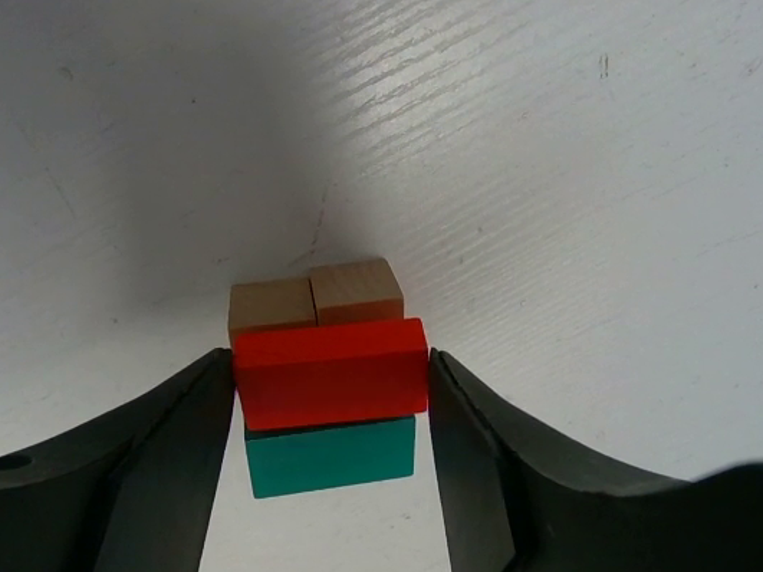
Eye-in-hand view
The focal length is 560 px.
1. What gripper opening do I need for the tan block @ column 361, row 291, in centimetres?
2.5 cm
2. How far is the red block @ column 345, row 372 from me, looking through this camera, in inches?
5.8 in
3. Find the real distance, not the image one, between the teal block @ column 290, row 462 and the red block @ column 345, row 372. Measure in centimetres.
3.7 cm
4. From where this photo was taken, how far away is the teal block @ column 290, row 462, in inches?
6.4 in
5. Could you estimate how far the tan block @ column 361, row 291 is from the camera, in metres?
0.161 m
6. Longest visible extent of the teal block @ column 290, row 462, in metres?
0.049 m
